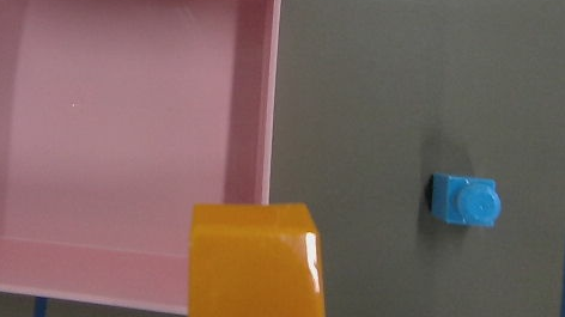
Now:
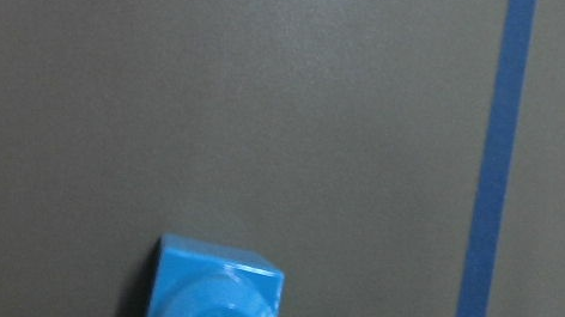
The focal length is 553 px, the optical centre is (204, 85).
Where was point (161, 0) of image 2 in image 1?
[413, 74]
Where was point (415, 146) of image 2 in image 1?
[542, 122]
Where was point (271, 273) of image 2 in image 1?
[488, 180]
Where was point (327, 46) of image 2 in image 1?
[493, 82]
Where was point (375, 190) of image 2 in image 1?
[525, 144]
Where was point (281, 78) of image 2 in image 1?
[474, 100]
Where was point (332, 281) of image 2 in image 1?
[510, 185]
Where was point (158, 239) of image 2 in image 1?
[431, 176]
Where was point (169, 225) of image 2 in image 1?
[434, 169]
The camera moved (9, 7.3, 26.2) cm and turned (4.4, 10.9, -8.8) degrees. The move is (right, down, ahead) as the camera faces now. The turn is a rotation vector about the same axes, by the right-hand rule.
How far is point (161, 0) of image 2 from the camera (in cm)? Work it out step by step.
In image 1: (413, 74)
Lens distortion: small
With the camera's turn undone = (413, 74) rotated by (-4.4, -10.9, 8.8) degrees = (296, 139)
Disparity in y = 139 - 0 = 139 px
Pixels from centre = 139 - 85 = 54 px
Depth = (focal length * move down - pixels from centre * move ahead) / disparity = (553 * 7.3 - 54 * 26.2) / 139 = (4036.9 - 1414.8) / 139 = 2622.1 / 139 = 18.9 cm
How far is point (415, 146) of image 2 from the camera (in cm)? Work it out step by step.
In image 1: (542, 122)
Lens distortion: small
With the camera's turn undone = (542, 122) rotated by (-4.4, -10.9, 8.8) degrees = (403, 200)
Disparity in y = 200 - 146 = 54 px
Pixels from centre = 200 - 85 = 115 px
Depth = (focal length * move down - pixels from centre * move ahead) / disparity = (553 * 7.3 - 115 * 26.2) / 54 = (4036.9 - 3013) / 54 = 1023.9 / 54 = 19.0 cm
